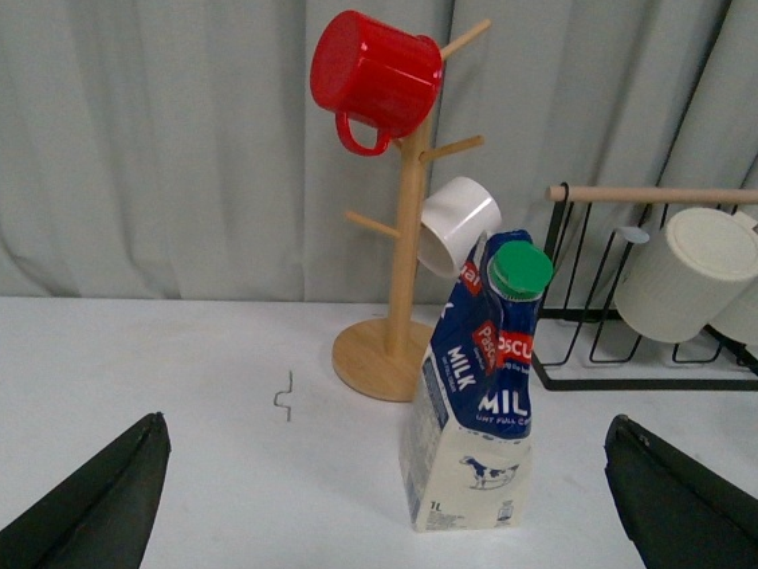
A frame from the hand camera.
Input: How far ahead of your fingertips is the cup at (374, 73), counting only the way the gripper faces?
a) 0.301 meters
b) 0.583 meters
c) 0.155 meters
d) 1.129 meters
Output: a) 0.301 meters
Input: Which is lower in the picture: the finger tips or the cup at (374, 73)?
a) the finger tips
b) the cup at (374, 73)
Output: a) the finger tips
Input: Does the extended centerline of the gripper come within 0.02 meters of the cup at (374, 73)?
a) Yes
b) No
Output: b) No
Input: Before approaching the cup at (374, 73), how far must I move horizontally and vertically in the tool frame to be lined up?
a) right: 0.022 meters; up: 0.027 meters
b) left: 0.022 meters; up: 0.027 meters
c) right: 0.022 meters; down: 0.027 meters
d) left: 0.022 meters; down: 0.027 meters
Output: a) right: 0.022 meters; up: 0.027 meters
